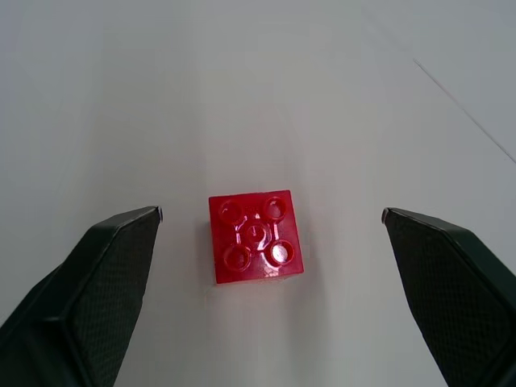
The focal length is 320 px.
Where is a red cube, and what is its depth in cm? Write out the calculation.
Pixel: (255, 238)
Edge pixels: (251, 193), (260, 279)
Apparent span = √((260 - 251)² + (279 - 193)²) = 86 px
True span ≈ 2.9 cm
Distance from the camera = focal length × true span / apparent span = 320 × 2.9 / 86 = 10.8 cm
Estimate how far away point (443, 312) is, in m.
0.071
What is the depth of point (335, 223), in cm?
13.7
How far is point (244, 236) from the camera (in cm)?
10.8
